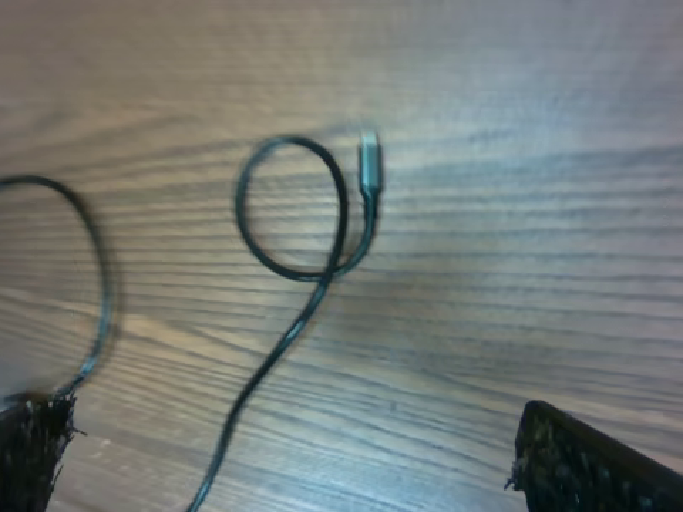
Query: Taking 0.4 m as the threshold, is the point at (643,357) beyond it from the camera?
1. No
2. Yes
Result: 1
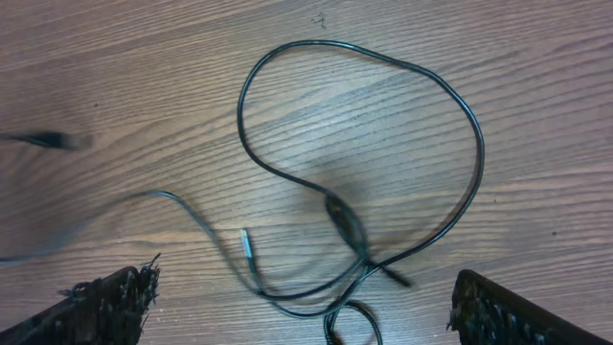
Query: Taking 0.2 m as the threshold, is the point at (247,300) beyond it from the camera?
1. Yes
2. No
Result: 1
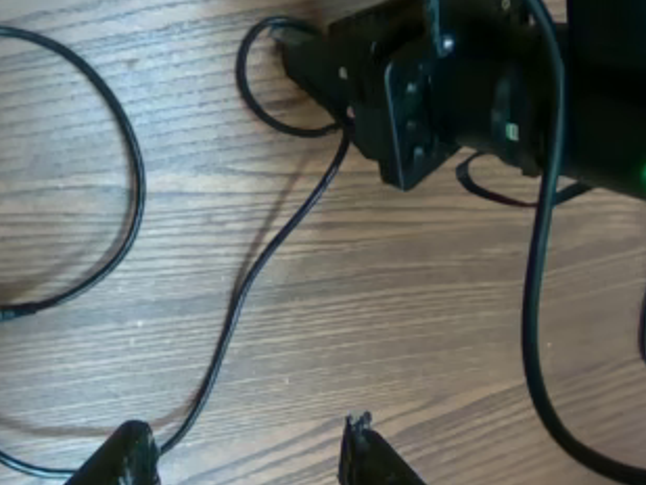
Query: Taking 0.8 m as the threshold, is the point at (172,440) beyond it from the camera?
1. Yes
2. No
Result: 2
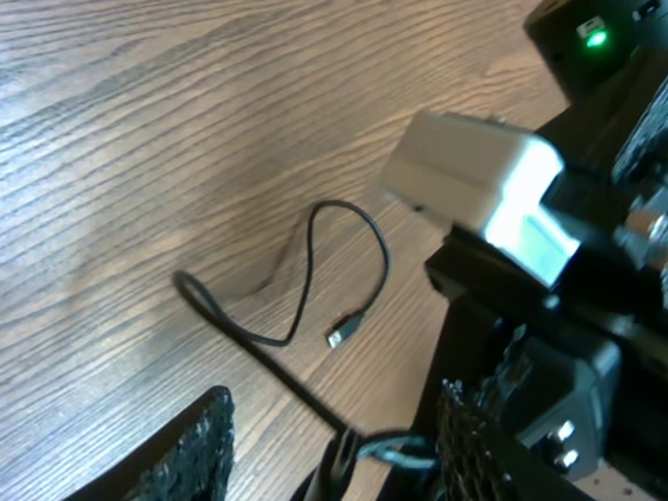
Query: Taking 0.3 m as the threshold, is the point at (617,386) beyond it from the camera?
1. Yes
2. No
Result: 2
